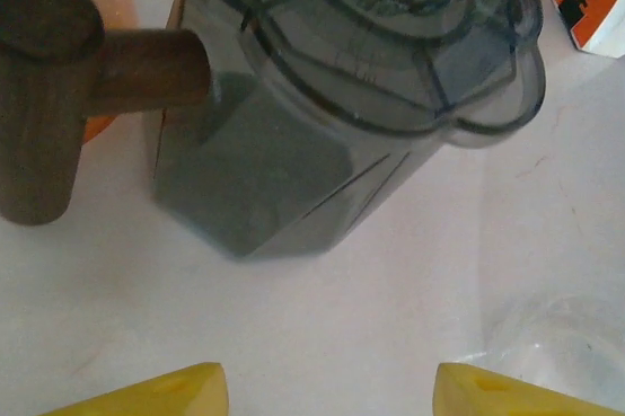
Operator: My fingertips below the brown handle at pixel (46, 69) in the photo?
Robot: yes
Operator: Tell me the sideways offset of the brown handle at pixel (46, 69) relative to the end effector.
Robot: left 4.4 cm
